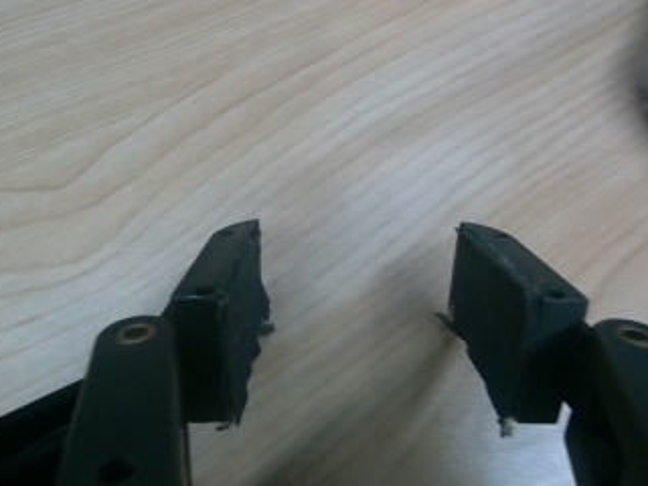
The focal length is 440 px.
Operator: When you look at this picture and think about how far things are from the camera, which would you say is nearer, pixel (128, 252) or pixel (462, 274)?
Robot: pixel (462, 274)
Operator: What's the range from the camera to pixel (73, 118) in inches?
Robot: 5.4 inches
Operator: pixel (574, 136) further than 2.7 inches from cam
(yes/no)
Robot: yes
